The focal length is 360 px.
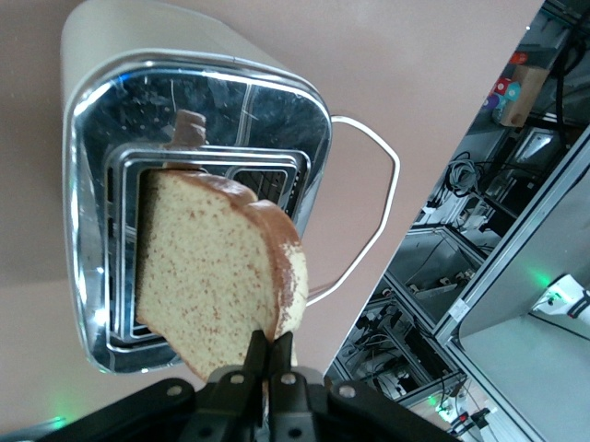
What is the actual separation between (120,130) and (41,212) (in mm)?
252

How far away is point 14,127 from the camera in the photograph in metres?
0.296

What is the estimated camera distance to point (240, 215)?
6.02 inches

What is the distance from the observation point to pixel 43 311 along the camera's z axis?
0.419m

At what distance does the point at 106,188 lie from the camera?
0.594ft

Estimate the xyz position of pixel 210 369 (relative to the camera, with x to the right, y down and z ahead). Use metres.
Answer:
(-0.045, 0.076, 0.184)

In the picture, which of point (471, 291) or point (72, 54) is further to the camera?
point (471, 291)

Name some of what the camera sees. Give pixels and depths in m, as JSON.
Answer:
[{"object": "bread", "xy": [221, 267], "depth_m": 0.167}]

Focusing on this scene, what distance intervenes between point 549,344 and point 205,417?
1.811 metres

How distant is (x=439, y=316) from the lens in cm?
144.8

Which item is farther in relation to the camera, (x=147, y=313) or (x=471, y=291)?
(x=471, y=291)

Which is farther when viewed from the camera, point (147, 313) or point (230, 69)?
point (147, 313)

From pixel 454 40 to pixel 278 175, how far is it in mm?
373

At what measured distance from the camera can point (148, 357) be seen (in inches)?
11.01

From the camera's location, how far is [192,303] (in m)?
0.190

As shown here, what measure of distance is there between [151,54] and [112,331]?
7.40 inches

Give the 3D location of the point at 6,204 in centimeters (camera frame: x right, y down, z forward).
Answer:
(-27.1, -1.6, 32.9)

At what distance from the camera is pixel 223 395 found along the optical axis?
108mm
